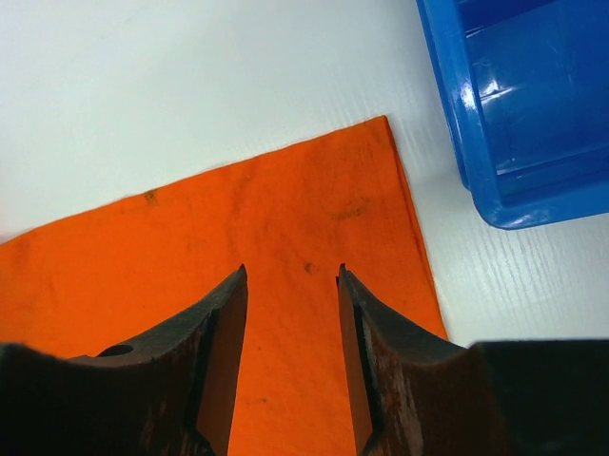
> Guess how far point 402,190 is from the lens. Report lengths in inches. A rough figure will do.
Somewhere near 9 inches.
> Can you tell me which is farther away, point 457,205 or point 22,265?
Point 22,265 lies farther out.
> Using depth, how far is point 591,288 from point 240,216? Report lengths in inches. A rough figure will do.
Somewhere around 9 inches.
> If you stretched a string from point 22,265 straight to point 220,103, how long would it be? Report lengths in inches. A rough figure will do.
Around 10 inches.
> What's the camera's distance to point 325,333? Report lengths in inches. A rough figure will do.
Close to 11 inches.
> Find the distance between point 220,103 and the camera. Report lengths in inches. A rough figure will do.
Its depth is about 10 inches.
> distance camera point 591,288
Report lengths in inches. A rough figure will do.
Roughly 8 inches from the viewpoint.
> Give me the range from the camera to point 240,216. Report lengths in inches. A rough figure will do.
About 11 inches from the camera.
